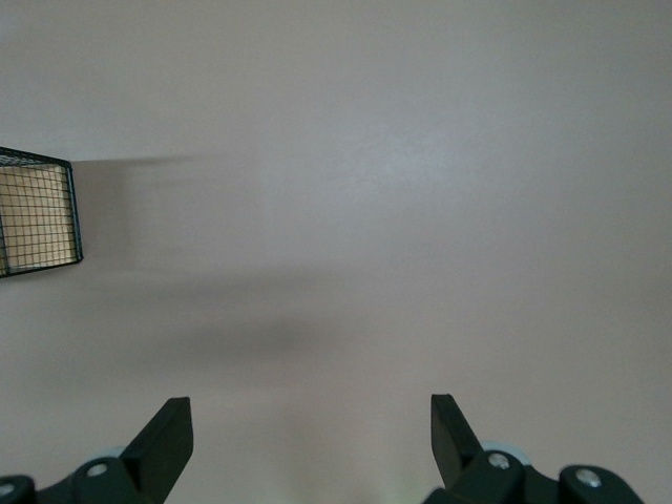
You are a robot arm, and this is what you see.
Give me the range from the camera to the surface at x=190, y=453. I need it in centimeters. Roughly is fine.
15
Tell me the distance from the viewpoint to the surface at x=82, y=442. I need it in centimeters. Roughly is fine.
68
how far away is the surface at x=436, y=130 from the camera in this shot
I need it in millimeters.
622
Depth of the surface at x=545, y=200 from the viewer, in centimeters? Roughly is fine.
63
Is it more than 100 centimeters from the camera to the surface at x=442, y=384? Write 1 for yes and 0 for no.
0
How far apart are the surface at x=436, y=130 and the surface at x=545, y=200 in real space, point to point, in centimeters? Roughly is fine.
20
